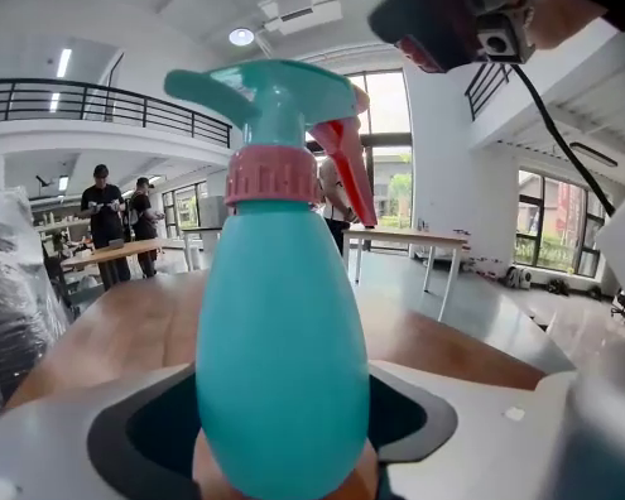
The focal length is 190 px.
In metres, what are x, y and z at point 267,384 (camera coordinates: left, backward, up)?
(0.015, -0.058, -0.049)

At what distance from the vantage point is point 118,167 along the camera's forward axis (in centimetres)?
280.7

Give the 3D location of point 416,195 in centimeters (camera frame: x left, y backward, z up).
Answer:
(-214.7, -379.3, 115.6)

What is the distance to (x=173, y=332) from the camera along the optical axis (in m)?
0.208

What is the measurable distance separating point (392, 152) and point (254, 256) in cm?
499.1

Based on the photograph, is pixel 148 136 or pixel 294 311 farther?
pixel 148 136

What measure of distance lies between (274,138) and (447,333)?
313 millimetres

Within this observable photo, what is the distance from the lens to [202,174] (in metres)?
4.981

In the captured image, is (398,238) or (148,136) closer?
(398,238)

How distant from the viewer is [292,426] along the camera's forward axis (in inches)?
2.20

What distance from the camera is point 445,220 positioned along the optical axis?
366.0cm

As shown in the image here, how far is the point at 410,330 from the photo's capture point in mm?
252

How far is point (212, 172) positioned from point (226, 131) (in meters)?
1.234

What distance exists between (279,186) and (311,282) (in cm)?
4.3

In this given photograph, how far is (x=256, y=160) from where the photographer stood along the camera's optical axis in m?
0.079

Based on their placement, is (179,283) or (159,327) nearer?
(159,327)

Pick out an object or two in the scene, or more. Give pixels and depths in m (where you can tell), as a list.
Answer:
- bottle (283, 359): 0.062 m
- pink collar (272, 177): 0.079 m
- red trigger (349, 167)

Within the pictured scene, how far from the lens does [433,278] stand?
8.907 feet
